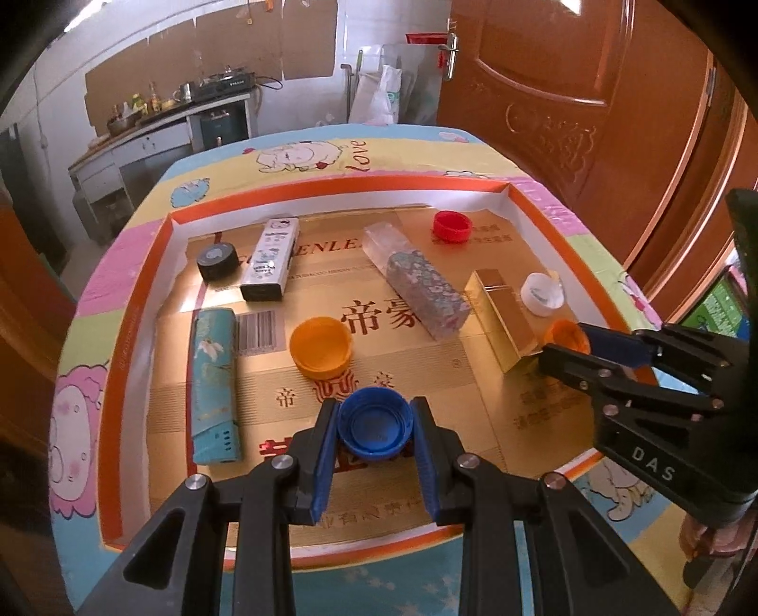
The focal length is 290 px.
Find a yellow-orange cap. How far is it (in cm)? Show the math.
Position in the image: (319, 347)
Opposite edges: (318, 316), (322, 381)
Apparent span = √((322 - 318)² + (381 - 316)²) = 65 px
Real span ≈ 3.2 cm
Distance = focal length × real span / apparent span = 290 × 3.2 / 65 = 14.3 cm
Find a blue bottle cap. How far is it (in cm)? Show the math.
Position in the image: (374, 426)
Opposite edges: (375, 386), (375, 461)
Apparent span = 461 - 386 = 75 px
Real span ≈ 3.1 cm
Distance = focal length × real span / apparent span = 290 × 3.1 / 75 = 12.0 cm
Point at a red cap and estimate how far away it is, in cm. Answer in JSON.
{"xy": [452, 225], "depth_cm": 21.8}
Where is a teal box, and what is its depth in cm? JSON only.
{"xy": [214, 385], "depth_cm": 12.0}
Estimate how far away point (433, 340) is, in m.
0.156
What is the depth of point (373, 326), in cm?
15.8
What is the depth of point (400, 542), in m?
0.081
